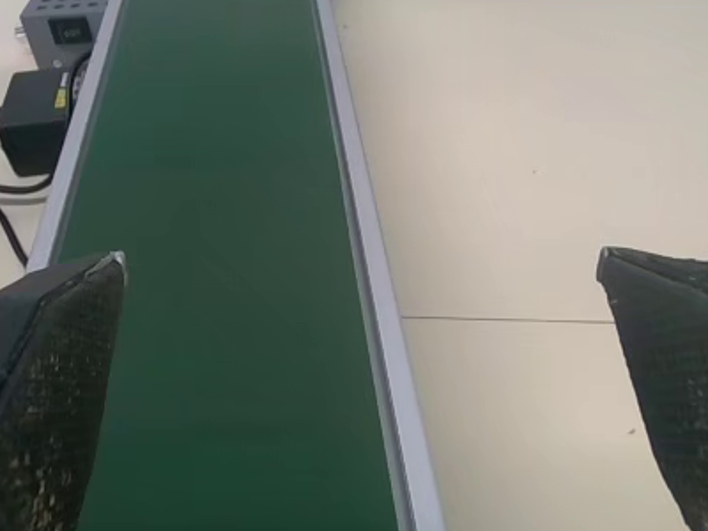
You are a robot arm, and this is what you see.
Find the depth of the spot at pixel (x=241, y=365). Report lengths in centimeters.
Looks like 17cm.

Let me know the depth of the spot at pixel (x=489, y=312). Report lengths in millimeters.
Approximately 264mm.

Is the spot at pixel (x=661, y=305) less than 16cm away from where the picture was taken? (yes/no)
yes

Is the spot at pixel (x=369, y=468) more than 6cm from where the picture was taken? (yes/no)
yes

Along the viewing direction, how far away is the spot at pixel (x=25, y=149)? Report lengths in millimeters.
The spot at pixel (x=25, y=149) sits about 317mm away.

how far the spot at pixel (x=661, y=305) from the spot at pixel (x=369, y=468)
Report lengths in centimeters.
The distance is about 8cm.

